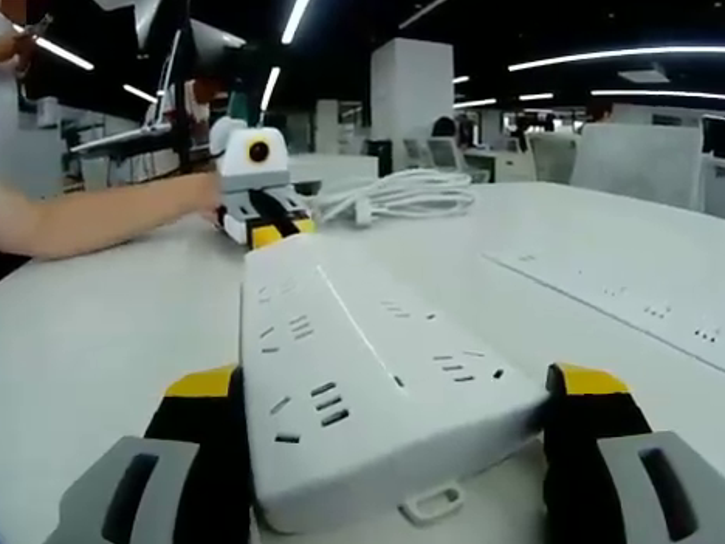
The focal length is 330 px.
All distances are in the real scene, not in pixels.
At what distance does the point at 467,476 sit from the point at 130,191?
45.2 centimetres

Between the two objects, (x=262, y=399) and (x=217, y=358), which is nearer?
(x=262, y=399)

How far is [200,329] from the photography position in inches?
7.35

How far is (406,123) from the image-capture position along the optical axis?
437.5cm

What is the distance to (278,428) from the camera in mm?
86

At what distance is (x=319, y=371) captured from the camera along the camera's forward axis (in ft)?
0.351

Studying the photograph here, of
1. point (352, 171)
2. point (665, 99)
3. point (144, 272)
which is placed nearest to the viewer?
point (144, 272)

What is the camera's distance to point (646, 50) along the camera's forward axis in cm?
238.5

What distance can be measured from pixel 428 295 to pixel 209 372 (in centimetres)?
15.3

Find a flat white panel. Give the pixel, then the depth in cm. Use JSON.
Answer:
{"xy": [646, 310], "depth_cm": 15.5}

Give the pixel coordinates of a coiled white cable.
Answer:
[402,192]

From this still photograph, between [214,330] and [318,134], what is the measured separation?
5.644 m

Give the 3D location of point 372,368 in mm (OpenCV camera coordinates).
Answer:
(3, 31, 103)

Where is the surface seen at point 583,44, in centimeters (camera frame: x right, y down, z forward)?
(316.4, -325.5, 310.0)

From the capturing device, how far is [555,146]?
1175 millimetres

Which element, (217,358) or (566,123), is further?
(566,123)

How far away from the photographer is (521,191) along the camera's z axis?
644mm

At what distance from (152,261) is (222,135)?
6.24 inches

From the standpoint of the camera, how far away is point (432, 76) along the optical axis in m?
4.245
